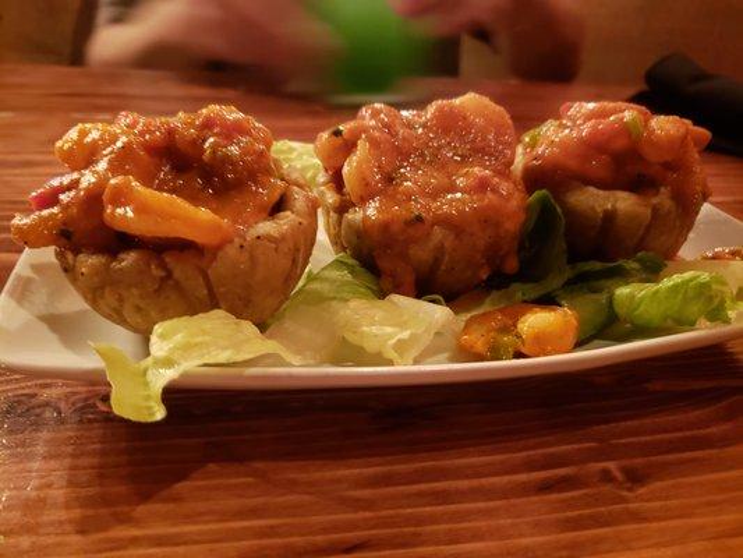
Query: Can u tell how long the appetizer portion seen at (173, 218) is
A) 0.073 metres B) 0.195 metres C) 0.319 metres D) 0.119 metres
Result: A
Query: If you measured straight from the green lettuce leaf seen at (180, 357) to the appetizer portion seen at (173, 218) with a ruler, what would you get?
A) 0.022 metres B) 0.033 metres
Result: B
